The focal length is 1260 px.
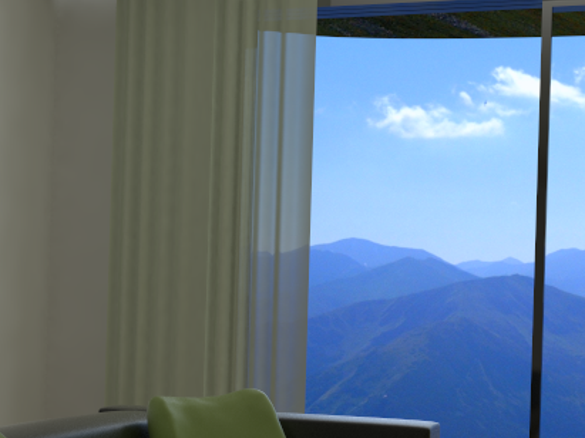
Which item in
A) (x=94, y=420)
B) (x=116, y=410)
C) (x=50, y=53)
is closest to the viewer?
(x=94, y=420)

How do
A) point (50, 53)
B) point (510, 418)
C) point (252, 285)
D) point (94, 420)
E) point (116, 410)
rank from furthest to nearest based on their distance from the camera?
point (510, 418) → point (50, 53) → point (252, 285) → point (116, 410) → point (94, 420)

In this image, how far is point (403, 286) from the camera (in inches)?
473

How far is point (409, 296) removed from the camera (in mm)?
12006

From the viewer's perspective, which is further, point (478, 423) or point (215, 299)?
point (478, 423)

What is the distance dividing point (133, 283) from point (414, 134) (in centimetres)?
639

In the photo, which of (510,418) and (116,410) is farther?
(510,418)

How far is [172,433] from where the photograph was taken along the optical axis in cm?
338

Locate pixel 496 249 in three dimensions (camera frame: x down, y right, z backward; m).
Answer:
(0.30, 1.89, -11.97)

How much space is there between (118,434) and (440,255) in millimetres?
8929

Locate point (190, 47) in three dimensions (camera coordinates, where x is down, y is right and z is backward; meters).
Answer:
(-0.82, -0.50, -6.16)

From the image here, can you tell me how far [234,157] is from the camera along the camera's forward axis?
609 cm

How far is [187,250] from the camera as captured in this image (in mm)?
6075

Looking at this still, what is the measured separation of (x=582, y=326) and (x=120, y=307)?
667cm

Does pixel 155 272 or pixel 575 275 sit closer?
pixel 155 272

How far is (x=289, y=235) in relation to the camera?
19.6 ft

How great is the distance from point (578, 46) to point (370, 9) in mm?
6283

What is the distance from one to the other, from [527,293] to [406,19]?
111 inches

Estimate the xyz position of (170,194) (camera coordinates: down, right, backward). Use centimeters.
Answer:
(-12, -60, -614)

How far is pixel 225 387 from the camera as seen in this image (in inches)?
236

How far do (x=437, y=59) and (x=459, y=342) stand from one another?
2674mm

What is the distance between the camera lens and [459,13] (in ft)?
40.1

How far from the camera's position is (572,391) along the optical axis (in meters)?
11.7
